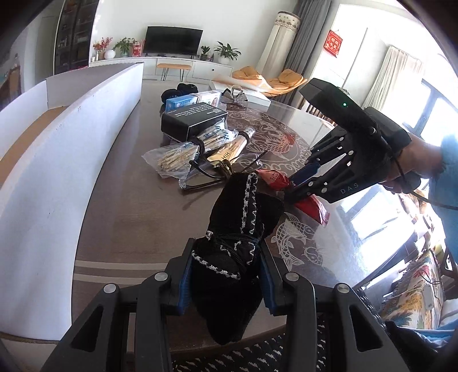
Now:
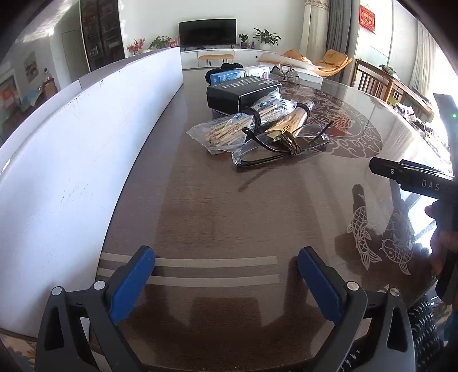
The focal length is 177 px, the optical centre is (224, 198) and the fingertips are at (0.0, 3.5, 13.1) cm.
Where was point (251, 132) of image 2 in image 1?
[194, 163]
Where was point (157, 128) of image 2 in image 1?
[115, 147]
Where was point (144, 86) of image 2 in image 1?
[109, 108]
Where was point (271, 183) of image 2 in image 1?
[209, 203]
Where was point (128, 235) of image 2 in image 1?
[95, 244]
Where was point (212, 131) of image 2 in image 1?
[163, 158]
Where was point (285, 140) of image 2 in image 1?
[223, 168]
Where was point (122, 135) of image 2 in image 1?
[88, 156]
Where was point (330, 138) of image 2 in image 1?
[265, 163]
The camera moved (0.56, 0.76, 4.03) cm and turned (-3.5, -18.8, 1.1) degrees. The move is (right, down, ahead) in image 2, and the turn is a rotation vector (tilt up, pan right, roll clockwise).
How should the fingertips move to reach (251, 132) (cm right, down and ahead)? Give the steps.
Same point in image 1: (194, 163)
Lens distortion: too large to triangulate
Estimated depth ≈ 15.3 cm
Right of the camera ≈ 2.5 cm
Down from the camera ≈ -6.1 cm
Offset = (right, down, depth) - fingertips = (2.5, -6.1, 15.3) - (0.0, 3.5, 13.1) = (2.5, -9.6, 2.2) cm
If I closed now, would that point be between the fingertips? no
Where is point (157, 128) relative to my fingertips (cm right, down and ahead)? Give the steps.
Same point in image 1: (115, 147)
Lens distortion: too large to triangulate
Estimated depth ≈ 21.9 cm
Right of the camera ≈ -9.2 cm
Down from the camera ≈ -9.7 cm
Offset = (right, down, depth) - fingertips = (-9.2, -9.7, 21.9) - (0.0, 3.5, 13.1) = (-9.2, -13.2, 8.8) cm
If I closed now, would that point be between the fingertips? no
